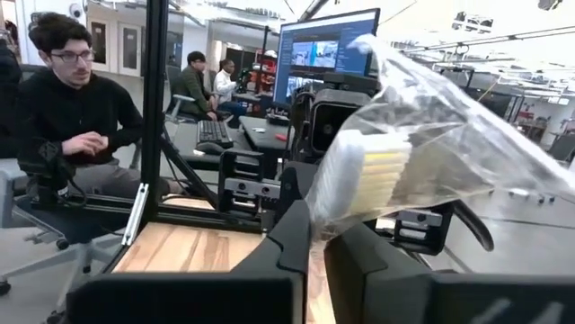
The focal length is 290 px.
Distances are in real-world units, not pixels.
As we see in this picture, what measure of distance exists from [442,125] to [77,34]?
4.710ft

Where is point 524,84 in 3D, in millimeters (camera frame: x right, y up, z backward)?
(3893, 1299, -4768)

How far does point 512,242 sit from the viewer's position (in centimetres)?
320.7

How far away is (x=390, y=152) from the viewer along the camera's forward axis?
0.078 m

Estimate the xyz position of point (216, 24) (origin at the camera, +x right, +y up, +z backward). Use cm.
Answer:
(-123.3, 238.5, -502.0)

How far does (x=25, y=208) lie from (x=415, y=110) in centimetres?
173.4

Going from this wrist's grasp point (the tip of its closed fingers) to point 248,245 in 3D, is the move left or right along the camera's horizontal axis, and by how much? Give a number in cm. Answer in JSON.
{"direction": "left", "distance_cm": 11.1}

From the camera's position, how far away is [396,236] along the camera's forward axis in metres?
0.231

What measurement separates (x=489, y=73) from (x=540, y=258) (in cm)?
323.6

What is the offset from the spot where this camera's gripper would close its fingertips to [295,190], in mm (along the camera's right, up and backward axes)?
(-5, -1, -105)

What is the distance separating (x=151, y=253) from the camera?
2.147 feet

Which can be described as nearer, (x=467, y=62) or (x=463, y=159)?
(x=463, y=159)

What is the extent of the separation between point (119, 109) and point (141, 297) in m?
1.773

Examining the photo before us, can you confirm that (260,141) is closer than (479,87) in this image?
Yes

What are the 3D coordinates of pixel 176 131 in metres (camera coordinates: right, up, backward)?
(-0.545, 0.154, -1.434)

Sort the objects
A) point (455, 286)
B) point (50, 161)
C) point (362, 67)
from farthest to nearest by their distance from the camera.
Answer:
point (362, 67), point (50, 161), point (455, 286)

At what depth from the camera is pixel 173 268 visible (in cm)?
61.9

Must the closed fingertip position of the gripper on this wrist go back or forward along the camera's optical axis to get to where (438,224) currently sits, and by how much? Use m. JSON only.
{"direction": "forward", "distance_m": 0.116}

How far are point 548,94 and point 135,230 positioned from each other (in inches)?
245.30

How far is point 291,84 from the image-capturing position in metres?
1.462

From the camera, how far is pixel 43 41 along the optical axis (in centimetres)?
108.2

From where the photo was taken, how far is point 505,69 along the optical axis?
4.811 metres

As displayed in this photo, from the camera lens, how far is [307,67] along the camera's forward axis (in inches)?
52.43

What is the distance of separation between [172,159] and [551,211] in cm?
572.4

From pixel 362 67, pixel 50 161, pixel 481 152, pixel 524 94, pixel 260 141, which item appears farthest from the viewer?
pixel 524 94

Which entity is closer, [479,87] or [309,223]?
[309,223]

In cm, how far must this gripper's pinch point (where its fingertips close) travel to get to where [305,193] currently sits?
9.1
